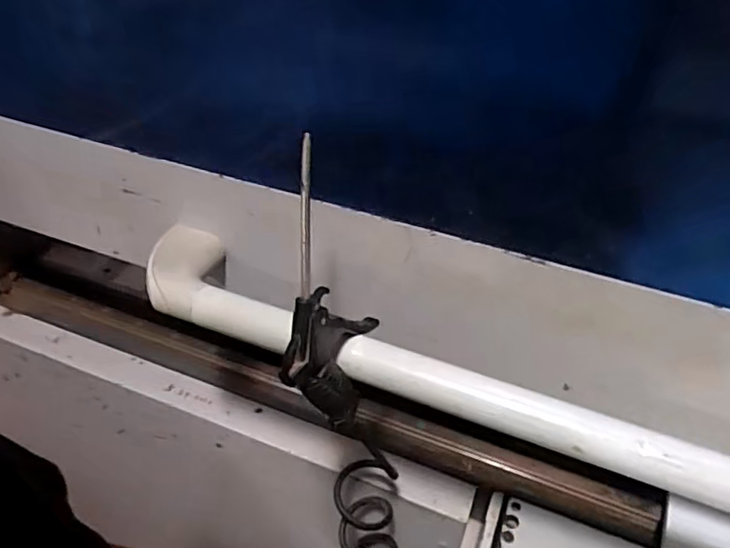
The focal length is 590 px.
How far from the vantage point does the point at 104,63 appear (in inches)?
17.68

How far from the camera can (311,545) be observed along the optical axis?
36.45 inches

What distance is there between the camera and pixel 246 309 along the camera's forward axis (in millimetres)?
473

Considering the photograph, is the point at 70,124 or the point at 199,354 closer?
the point at 70,124

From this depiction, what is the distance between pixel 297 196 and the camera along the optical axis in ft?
1.575

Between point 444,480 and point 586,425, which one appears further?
point 444,480

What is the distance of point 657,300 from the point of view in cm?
40.2

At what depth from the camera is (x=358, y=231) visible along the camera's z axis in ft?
1.514

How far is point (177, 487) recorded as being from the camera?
0.933 meters

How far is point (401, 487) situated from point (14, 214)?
53.3 cm

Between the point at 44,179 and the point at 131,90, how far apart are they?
0.210 meters

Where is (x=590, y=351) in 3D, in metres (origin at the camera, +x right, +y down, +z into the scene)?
(0.169, 0.058, 0.445)

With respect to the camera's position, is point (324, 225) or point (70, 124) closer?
point (324, 225)

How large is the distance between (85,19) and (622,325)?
440mm

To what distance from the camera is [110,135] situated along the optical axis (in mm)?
520

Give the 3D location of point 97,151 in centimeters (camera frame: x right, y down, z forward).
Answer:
(-24.5, -11.2, 54.5)

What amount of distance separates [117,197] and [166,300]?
0.138m

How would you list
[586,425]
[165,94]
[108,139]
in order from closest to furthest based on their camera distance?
1. [586,425]
2. [165,94]
3. [108,139]

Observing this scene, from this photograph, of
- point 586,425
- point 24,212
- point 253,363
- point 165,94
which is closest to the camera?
point 586,425

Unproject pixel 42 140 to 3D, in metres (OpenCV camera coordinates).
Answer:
(-0.307, -0.127, 0.566)

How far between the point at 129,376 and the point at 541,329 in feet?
1.931

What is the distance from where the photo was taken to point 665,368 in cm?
43.0

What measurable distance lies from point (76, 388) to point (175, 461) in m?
0.186
